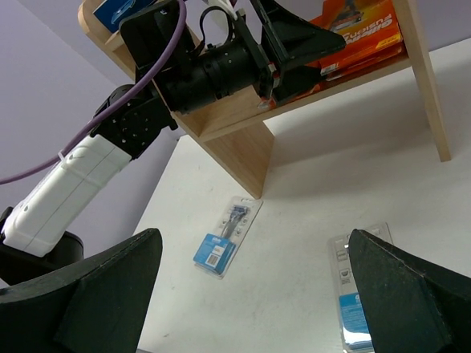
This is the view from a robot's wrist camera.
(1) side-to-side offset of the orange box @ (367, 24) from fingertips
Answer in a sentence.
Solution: The side offset from the fingertips to the orange box @ (367, 24) works out to 0.144 metres to the right.
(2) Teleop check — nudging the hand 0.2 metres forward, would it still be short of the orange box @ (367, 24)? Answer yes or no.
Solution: Yes
